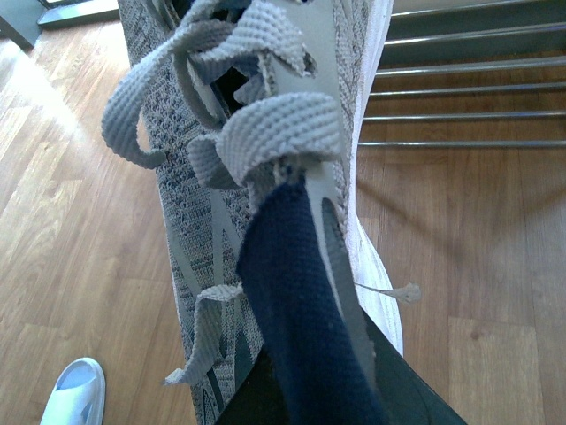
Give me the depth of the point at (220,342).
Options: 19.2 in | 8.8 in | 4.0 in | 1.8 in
4.0 in
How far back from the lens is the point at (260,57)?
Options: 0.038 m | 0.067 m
0.067 m
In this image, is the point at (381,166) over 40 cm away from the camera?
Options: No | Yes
Yes
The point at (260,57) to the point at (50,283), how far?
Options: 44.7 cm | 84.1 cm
84.1 cm
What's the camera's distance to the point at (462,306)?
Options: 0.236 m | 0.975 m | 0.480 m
0.480 m
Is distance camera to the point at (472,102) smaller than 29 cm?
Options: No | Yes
No
